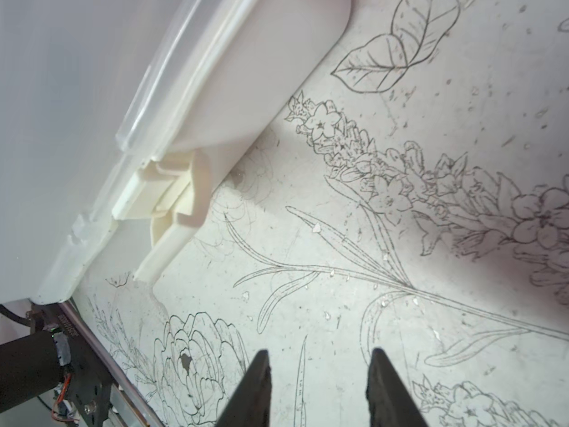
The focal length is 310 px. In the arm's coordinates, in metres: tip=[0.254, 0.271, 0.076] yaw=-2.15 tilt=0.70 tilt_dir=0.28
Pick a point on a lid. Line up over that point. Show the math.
Lid: at (85, 19)
Where the gripper would land: (395, 300)
Offset right in the image: about -0.054 m
Offset up in the image: about 0.096 m
Image right, in the arm's axes = (cos(yaw), sin(yaw)) = (cos(-2.15), sin(-2.15)) = (-0.547, -0.837)
Image up, in the arm's axes = (-sin(yaw), cos(yaw)) = (0.837, -0.547)
Move = offset right * image right + offset up * image up = -0.054 * (-0.547, -0.837) + 0.096 * (0.837, -0.547) = (0.110, -0.007) m
New position = tip + move = (0.254, 0.271) + (0.110, -0.007) = (0.364, 0.264) m
Distance to move = sqrt(0.110^2 + (-0.007)^2) = 0.110 m
Already lined up (within 0.02 m)? 0.110 >= 0.02, so no
